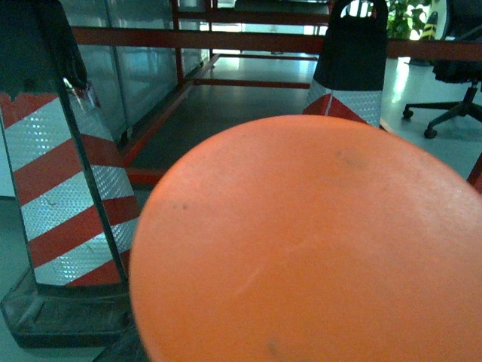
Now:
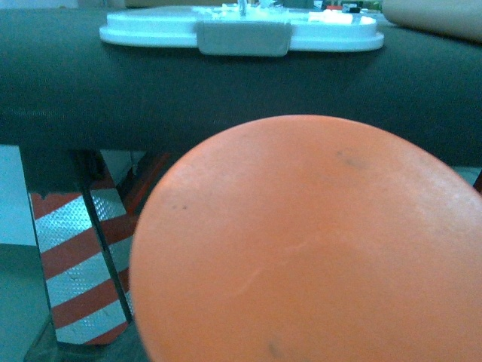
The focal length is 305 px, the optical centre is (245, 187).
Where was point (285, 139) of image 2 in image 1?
moved
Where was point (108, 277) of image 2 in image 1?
[91, 203]
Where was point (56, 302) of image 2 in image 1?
[33, 234]
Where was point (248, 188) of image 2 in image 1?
moved
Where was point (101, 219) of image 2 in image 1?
[82, 131]
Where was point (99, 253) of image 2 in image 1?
[81, 173]
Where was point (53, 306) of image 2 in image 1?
[30, 239]
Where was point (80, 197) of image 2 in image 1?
[56, 99]
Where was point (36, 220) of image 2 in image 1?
[6, 129]
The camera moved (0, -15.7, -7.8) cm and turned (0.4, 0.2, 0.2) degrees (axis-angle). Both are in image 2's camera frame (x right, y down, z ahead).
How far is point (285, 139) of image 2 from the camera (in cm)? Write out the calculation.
Same point in image 1: it moved, so can't triangulate
Estimated depth ≈ 8.0 cm
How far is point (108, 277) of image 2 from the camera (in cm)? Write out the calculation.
Same point in image 1: (91, 203)
Lens distortion: small
Corrected for the turn = (91, 203) rotated by (-0.4, -0.2, -0.2) degrees = (90, 206)
Disparity in y = 206 - 277 = -71 px
Pixels from centre = 206 - 187 = 19 px
Depth = (focal length * move down - pixels from centre * move ahead) / disparity = (305 * (-15.7) - 19 * (-7.8)) / (-71) = (-4788.5 - (-148.2)) / (-71) = -4640.3 / (-71) = 65.4 cm
